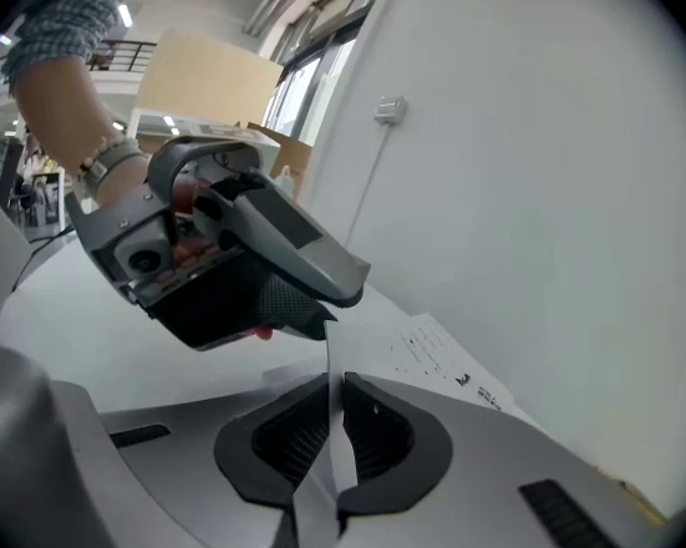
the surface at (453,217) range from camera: 39.6 cm
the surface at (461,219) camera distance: 38.4 cm
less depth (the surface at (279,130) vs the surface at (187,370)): the surface at (187,370)
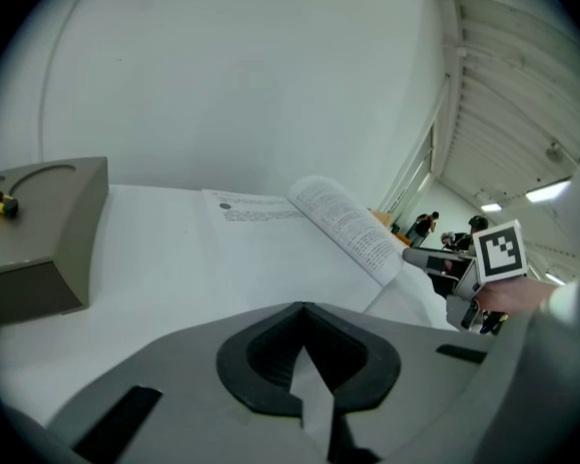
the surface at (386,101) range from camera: 50.2 cm
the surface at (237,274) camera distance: 13.6 cm
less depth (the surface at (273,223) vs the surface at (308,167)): the surface at (273,223)
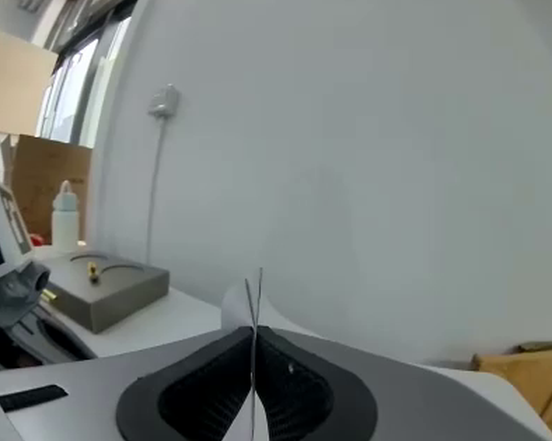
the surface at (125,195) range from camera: 61.0 cm
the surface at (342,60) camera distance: 42.3 cm
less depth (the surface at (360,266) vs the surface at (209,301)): the surface at (360,266)
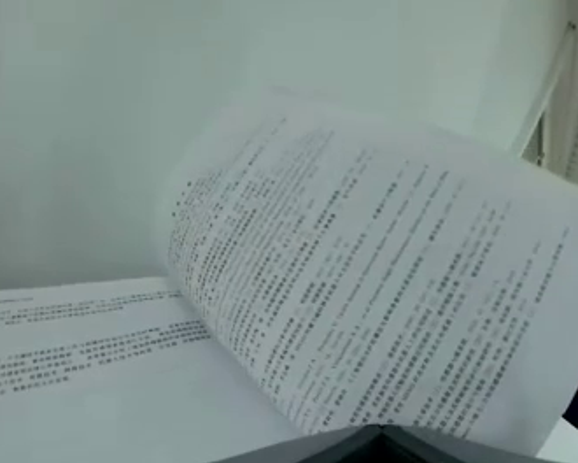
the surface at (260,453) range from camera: 7.0 cm
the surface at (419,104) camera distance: 54.5 cm
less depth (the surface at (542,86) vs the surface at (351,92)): the surface at (351,92)
